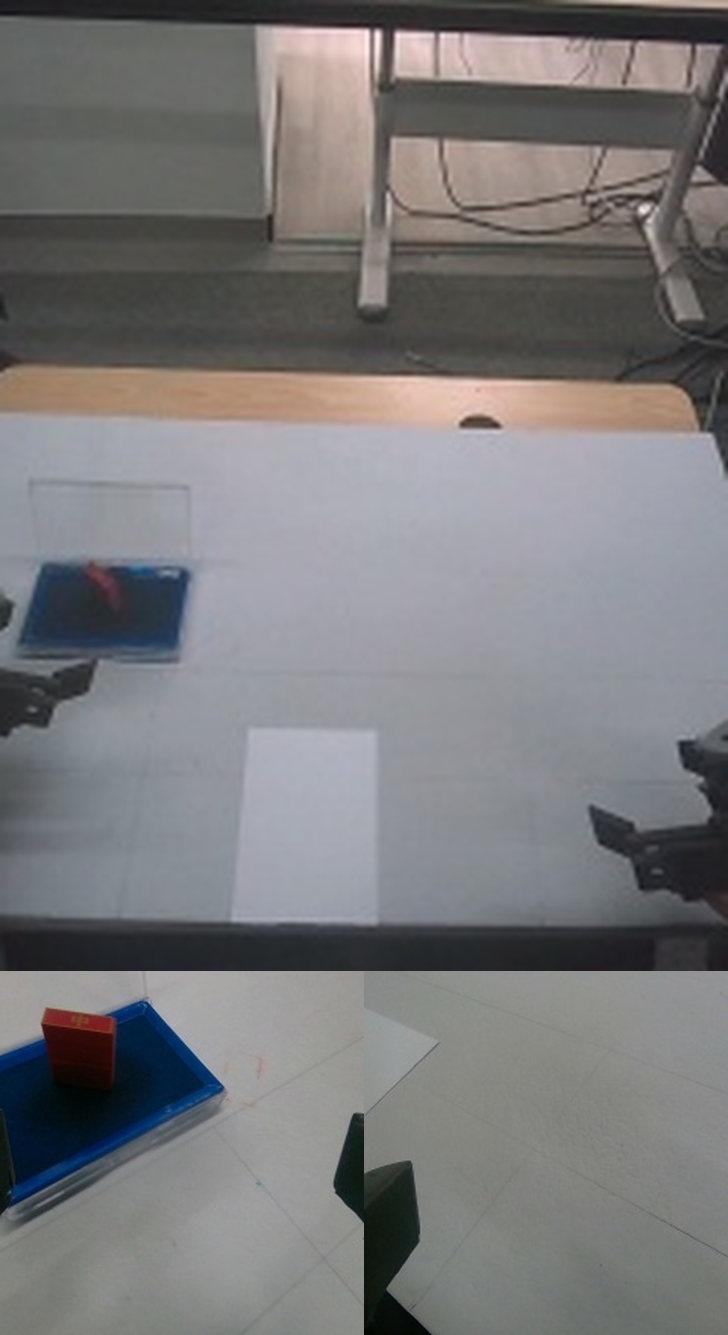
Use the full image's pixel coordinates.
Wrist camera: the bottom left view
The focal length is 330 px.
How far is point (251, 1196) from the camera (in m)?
0.180
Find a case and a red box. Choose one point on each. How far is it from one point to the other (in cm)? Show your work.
Case: at (80, 1114), depth ≈ 17.5 cm
Red box: at (79, 1047), depth ≈ 15.5 cm
Offset across the image ≈ 3.0 cm
Depth offset = 17.5 − 15.5 = 2.0 cm
Straight-line distance = √(offset across the image² + depth offset²) = √(3.0² + 2.0²) = 3.6 cm
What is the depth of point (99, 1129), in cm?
17.2
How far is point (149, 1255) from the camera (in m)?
0.161
